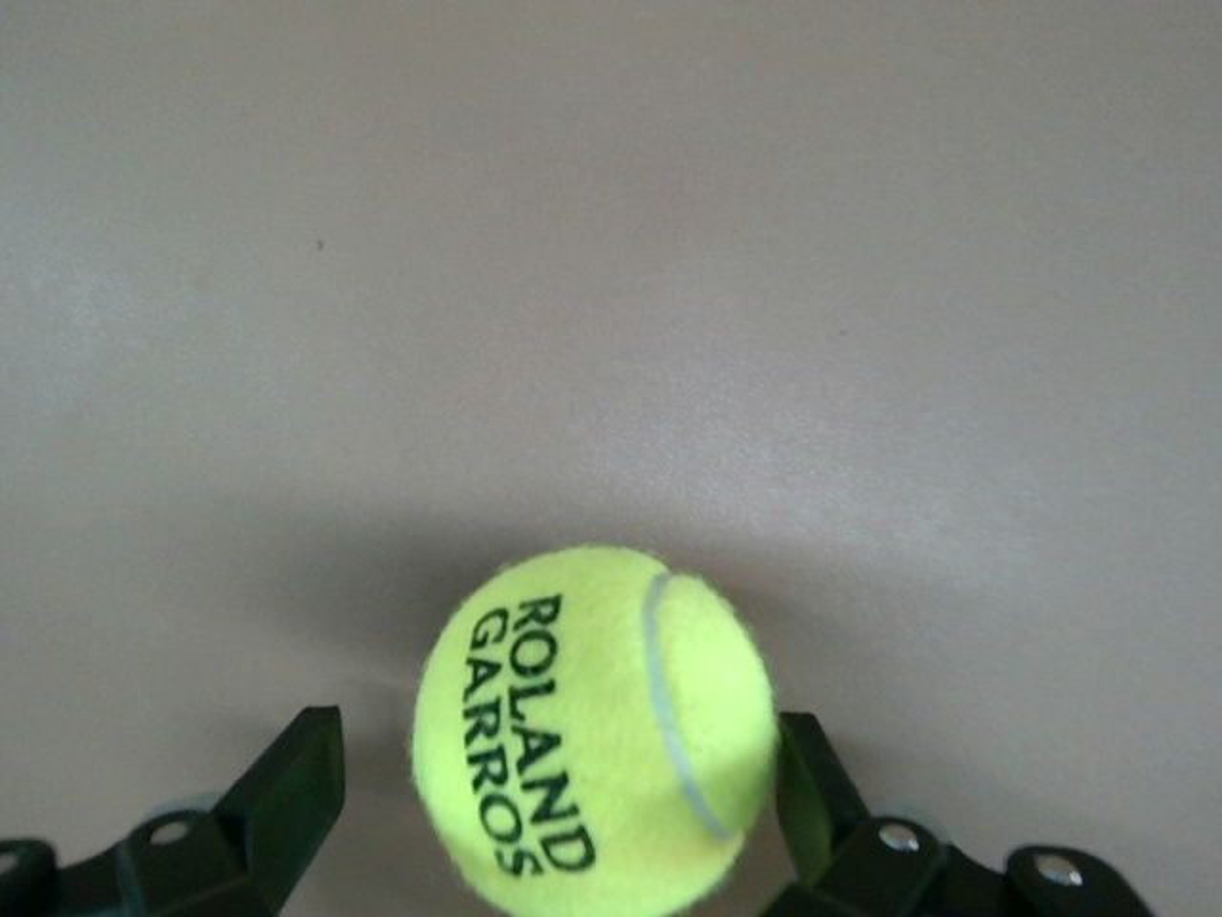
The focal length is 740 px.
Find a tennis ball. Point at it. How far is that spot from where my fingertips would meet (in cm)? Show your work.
Where the fingertips would meet: at (567, 730), depth ≈ 16.4 cm
Tennis ball: at (596, 730), depth ≈ 10.9 cm
Forward = object depth - fingertip depth = 10.9 - 16.4 = -5.5 cm
Right of the fingertips ≈ 0.8 cm
Down from the fingertips ≈ -2.0 cm
Total distance = √(forward² + right² + down²) = √((-5.5)² + 0.8² + (-2.0)²) = 5.9 cm
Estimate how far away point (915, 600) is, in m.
0.167
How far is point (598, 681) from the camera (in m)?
0.112
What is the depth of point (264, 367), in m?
0.191
